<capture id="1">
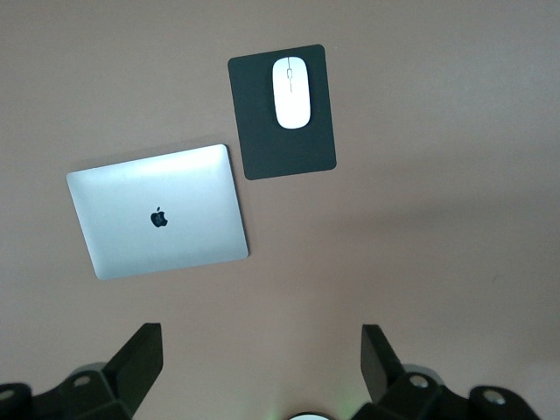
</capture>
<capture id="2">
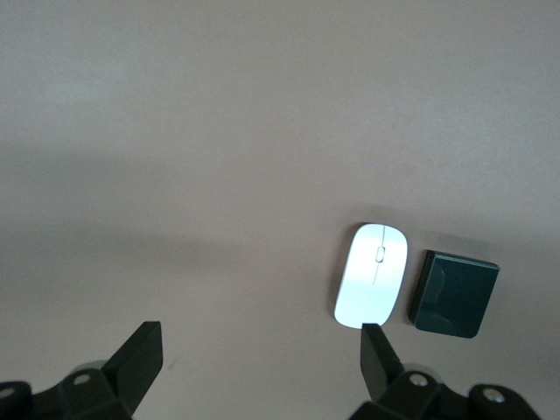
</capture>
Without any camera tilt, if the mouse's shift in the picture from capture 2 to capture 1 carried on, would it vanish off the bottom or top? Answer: Top.
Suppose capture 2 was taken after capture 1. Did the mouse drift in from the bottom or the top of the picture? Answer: The top.
